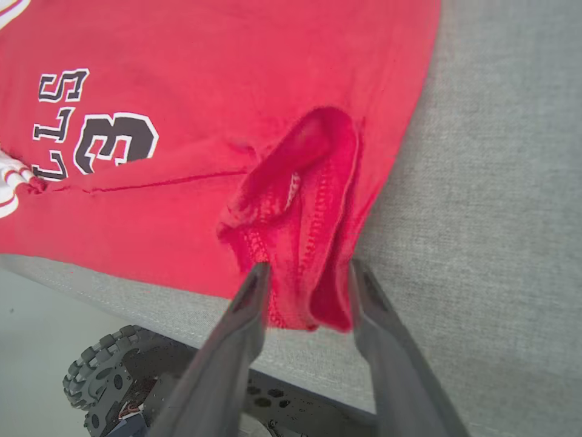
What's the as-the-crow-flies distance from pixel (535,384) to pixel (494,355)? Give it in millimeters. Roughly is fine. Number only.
13
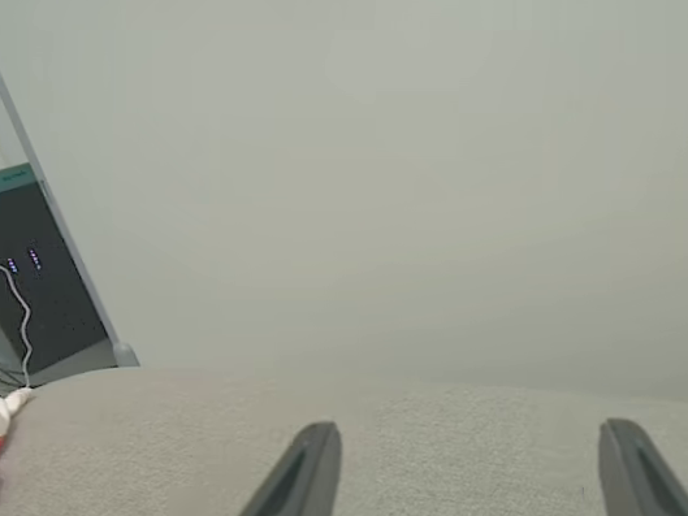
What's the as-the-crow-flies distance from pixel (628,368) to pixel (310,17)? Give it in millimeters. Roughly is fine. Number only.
465
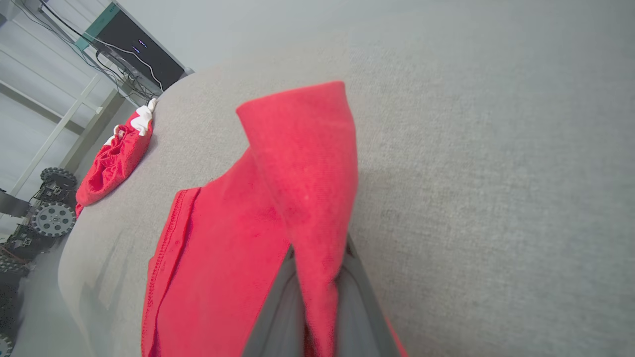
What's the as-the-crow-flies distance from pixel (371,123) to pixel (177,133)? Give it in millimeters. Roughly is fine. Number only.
297
